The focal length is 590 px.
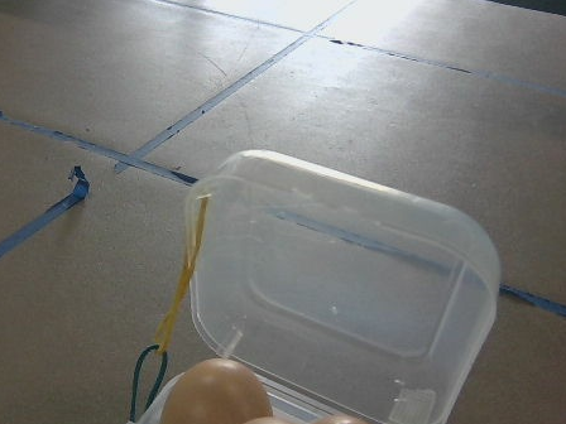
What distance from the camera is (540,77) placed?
0.735 m

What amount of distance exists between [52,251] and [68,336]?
0.073 m

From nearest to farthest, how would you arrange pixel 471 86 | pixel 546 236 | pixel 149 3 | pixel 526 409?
1. pixel 526 409
2. pixel 546 236
3. pixel 471 86
4. pixel 149 3

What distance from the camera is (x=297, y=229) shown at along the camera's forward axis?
0.235 meters

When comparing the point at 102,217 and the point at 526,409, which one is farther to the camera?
the point at 102,217

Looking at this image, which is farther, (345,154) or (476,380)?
(345,154)

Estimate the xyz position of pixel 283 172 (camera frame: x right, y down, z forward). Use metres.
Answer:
(0.000, -0.015, 0.228)

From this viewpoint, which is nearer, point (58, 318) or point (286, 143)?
point (58, 318)

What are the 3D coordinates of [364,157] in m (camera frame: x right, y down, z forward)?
(0.069, -0.047, 0.506)

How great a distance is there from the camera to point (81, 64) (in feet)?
1.967

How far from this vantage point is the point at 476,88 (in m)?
0.678

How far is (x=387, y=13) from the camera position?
0.907 m

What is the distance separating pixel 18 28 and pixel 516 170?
0.561 meters

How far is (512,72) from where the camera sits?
0.737m

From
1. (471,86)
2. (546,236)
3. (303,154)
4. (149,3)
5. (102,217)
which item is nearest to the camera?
(102,217)

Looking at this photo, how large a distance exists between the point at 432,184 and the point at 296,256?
0.878ft

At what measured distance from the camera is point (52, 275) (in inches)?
13.02

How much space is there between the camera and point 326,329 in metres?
0.255

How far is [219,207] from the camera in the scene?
22.8cm

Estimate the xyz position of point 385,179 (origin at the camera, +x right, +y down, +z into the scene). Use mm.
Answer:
(82, -26, 478)

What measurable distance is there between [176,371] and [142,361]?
0.018 meters

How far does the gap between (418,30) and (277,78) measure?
31.5 cm

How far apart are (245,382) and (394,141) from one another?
0.364 m
